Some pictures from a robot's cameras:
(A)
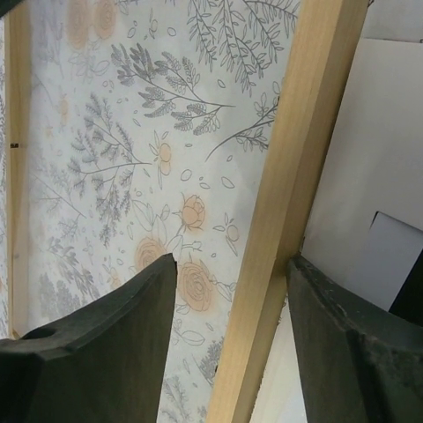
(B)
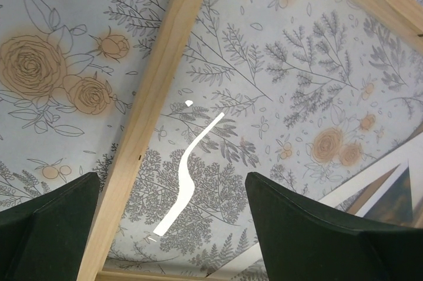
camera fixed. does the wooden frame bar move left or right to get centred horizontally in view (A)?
Left
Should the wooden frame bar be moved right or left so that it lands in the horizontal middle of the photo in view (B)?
Right
